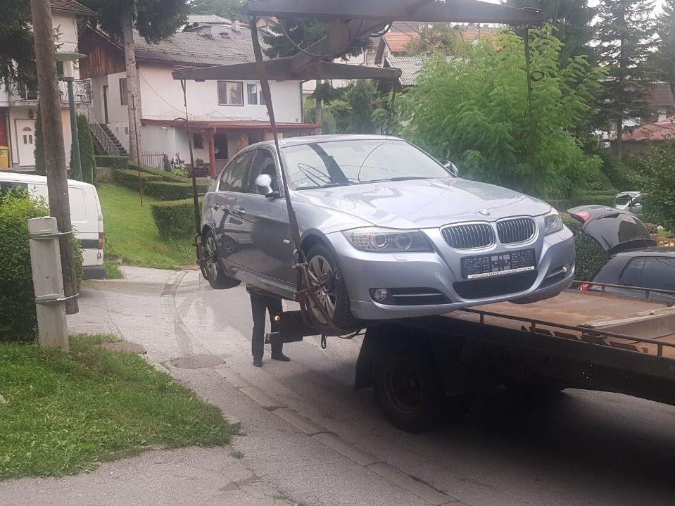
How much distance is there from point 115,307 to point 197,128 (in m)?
29.2

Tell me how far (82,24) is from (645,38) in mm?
30664

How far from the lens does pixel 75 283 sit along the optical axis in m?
8.36

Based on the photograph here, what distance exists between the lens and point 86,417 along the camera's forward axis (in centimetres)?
575

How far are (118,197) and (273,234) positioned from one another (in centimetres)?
2049

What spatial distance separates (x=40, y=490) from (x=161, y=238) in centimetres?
1462

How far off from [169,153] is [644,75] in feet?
85.3

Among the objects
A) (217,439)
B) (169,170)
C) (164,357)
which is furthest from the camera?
(169,170)

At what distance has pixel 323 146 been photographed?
7426 millimetres

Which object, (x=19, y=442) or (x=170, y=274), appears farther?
(x=170, y=274)

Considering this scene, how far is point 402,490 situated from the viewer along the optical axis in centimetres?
529

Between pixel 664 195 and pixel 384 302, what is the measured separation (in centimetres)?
1275

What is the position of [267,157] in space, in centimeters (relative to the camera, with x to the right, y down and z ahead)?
(-70, -95, 760)

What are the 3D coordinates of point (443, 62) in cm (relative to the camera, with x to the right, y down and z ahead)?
(200, -360, 1456)

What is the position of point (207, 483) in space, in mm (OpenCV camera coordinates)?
(-854, 1510, 5004)

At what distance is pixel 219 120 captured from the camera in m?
41.3

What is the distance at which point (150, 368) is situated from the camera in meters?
7.75

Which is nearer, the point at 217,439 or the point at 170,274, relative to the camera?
the point at 217,439

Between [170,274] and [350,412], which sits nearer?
[350,412]

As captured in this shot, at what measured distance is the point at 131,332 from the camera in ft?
33.4

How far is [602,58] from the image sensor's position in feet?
133

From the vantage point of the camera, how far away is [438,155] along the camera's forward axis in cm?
1448

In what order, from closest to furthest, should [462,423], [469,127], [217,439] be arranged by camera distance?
1. [217,439]
2. [462,423]
3. [469,127]
